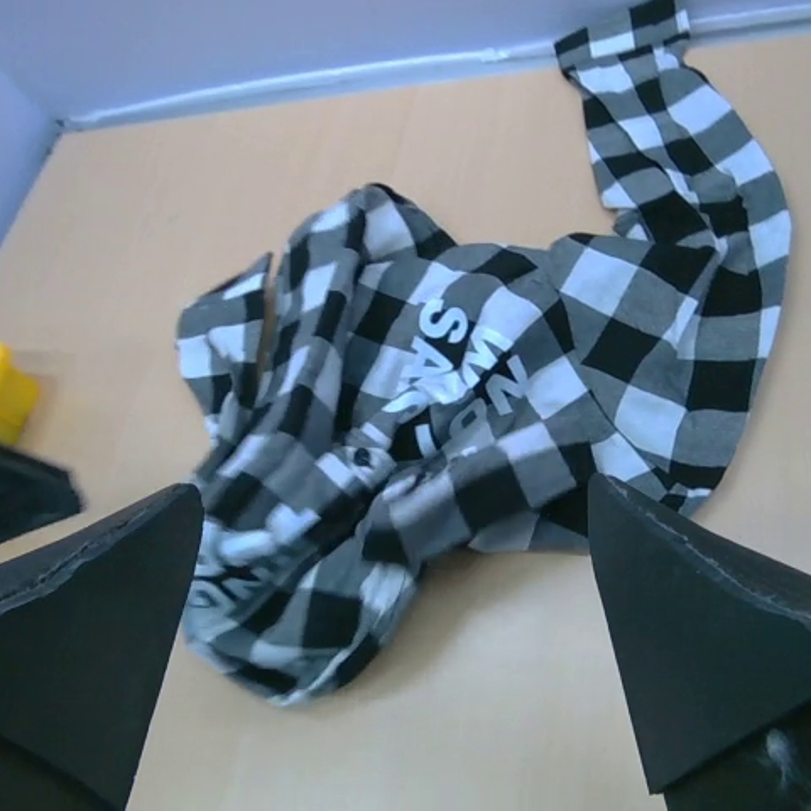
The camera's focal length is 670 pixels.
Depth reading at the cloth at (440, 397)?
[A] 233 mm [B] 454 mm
B

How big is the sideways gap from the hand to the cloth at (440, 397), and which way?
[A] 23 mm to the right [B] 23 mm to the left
A

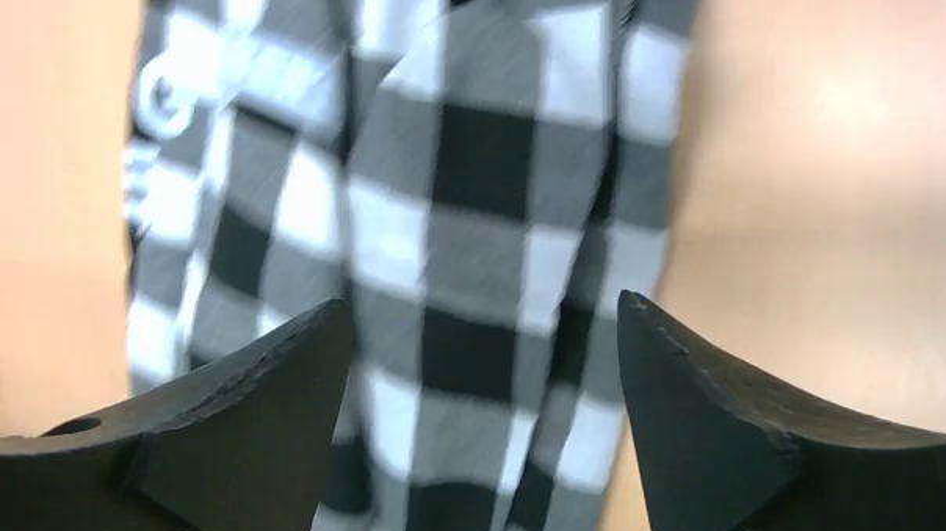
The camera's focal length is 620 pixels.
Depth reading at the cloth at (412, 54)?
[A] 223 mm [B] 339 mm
A

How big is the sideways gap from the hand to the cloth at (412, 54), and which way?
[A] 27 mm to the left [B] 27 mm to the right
A

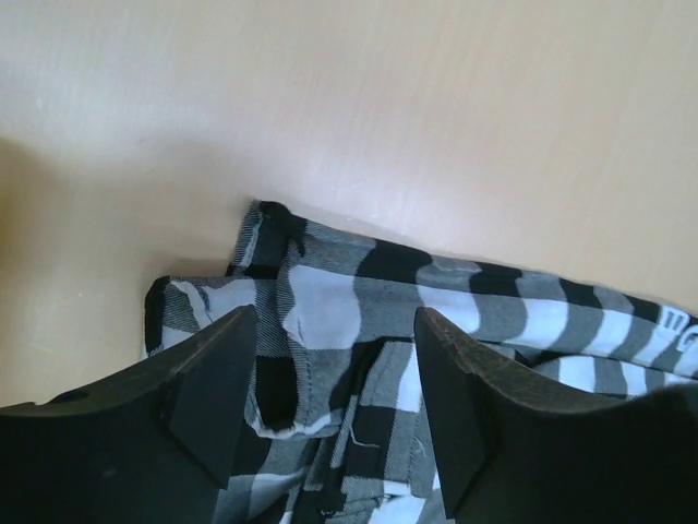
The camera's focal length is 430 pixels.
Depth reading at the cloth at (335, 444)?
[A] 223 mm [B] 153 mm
A

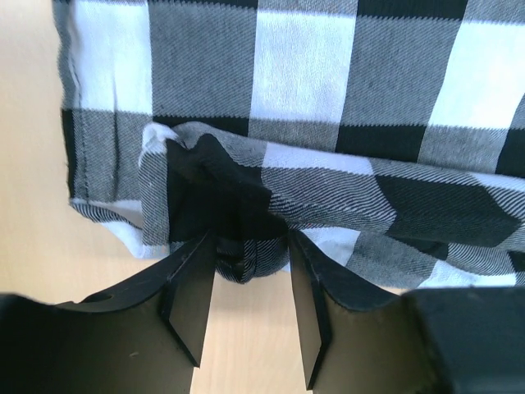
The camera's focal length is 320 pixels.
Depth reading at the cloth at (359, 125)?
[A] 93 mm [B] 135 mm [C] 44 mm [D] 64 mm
B

